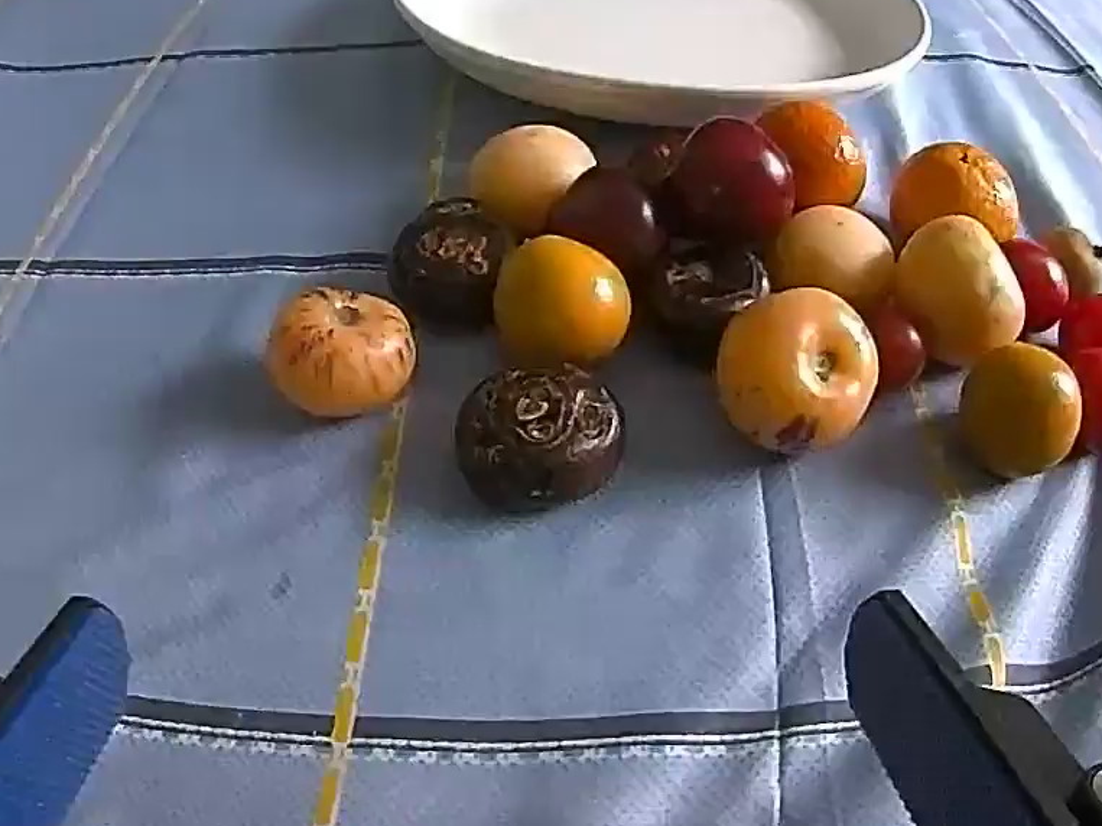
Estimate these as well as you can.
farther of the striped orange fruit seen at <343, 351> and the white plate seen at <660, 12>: white plate
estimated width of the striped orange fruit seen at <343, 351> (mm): 41
